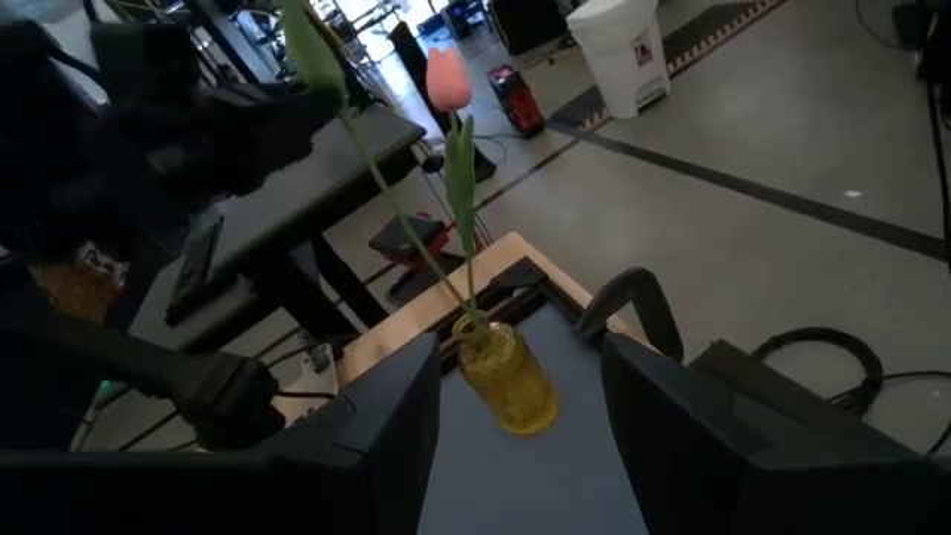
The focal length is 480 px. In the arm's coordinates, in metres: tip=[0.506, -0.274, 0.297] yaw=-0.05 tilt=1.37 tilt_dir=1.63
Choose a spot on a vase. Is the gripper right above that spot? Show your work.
Vase: at (507, 378)
Spot straight below the gripper: below the image
Gap right in the image ≈ -0.098 m
Gap up in the image ≈ 0.216 m
Image right, in the arm's axes = (cos(yaw), sin(yaw)) = (cos(-0.05), sin(-0.05)) = (0.999, -0.050)
Image up, in the arm's axes = (-sin(yaw), cos(yaw)) = (0.050, 0.999)
Move = gap right × image right + gap up × image up = -0.098 × (0.999, -0.050) + 0.216 × (0.050, 0.999) = (-0.087, 0.221) m
Goal = tip + move = (0.506, -0.274) + (-0.087, 0.221) = (0.419, -0.053) m
Length of the move = √((-0.087)² + 0.221²) = 0.238 m
Lined up (within 0.02 m)? 0.238 ≥ 0.02, so no
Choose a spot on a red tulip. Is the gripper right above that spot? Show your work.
Red tulip: at (448, 79)
Spot straight below the gripper: below the image
Gap right in the image ≈ -0.032 m
Gap up in the image ≈ 0.288 m
Image right, in the arm's axes = (cos(yaw), sin(yaw)) = (cos(-0.05), sin(-0.05)) = (0.999, -0.050)
Image up, in the arm's axes = (-sin(yaw), cos(yaw)) = (0.050, 0.999)
Move = gap right × image right + gap up × image up = -0.032 × (0.999, -0.050) + 0.288 × (0.050, 0.999) = (-0.018, 0.289) m
Goal = tip + move = (0.506, -0.274) + (-0.018, 0.289) = (0.488, 0.015) m
Length of the move = √((-0.018)² + 0.289²) = 0.290 m
Lined up (within 0.02 m)? 0.290 ≥ 0.02, so no
